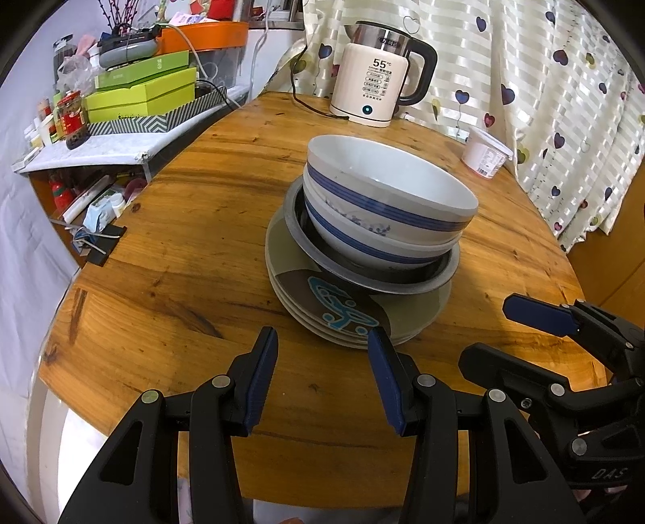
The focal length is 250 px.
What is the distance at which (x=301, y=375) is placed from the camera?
15.3 centimetres

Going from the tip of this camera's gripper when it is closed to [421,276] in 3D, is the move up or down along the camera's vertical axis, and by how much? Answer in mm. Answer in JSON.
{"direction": "up", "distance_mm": 31}

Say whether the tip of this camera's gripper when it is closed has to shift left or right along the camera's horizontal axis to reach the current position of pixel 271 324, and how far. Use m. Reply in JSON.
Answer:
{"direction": "left", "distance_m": 0.035}

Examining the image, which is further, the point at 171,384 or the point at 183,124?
the point at 183,124

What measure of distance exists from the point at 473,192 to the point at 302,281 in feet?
1.274

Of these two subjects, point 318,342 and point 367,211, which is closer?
point 367,211

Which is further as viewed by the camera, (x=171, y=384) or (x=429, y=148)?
(x=429, y=148)

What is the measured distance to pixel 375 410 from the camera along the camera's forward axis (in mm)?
145

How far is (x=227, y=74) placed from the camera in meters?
0.504

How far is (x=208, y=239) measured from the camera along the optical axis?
205 millimetres

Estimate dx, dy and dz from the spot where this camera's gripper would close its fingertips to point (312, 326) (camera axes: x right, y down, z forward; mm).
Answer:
(-5, 0, 22)

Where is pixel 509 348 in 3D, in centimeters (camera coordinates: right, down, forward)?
(19.3, 8.0, 18.9)

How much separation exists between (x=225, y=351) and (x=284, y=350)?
0.131ft

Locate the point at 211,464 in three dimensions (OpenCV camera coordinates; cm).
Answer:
(-2.7, 4.8, 4.3)

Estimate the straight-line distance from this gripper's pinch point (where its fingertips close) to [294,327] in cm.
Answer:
4.6

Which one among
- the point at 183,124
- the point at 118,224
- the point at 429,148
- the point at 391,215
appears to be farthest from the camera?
the point at 429,148

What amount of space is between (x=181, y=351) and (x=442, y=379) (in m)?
0.195

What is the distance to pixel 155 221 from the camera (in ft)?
0.678

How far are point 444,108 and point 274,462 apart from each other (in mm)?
844

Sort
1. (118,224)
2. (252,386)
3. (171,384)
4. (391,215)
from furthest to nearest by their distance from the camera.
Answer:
1. (118,224)
2. (171,384)
3. (391,215)
4. (252,386)

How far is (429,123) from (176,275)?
0.726 metres

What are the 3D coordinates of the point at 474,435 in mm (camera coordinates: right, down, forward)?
(54, 58, 59)

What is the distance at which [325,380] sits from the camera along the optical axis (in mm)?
153

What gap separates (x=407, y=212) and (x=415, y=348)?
120mm

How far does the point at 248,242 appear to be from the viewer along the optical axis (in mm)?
211

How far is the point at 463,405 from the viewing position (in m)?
0.065

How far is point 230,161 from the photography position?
11.19 inches
